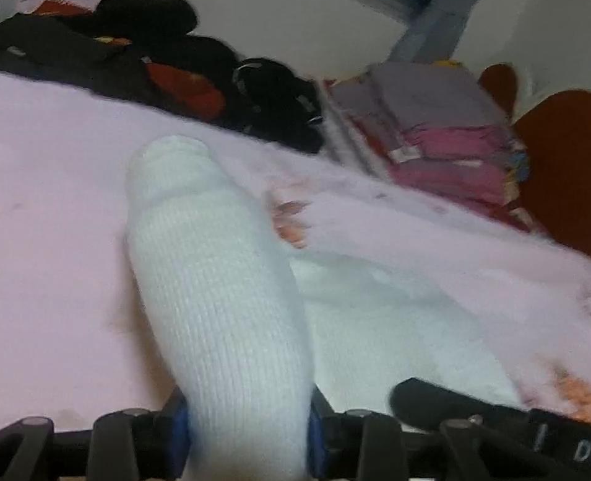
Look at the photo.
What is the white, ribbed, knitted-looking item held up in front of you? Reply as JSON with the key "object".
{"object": "white knitted fabric item"}
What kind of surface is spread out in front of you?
a pale bedsheet with a floral print
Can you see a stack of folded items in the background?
Yes, there is a folded stack in the background.
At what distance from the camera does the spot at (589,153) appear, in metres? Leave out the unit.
1.46
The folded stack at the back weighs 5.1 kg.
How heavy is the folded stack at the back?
5.1 kg
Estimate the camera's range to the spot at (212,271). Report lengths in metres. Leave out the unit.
0.16
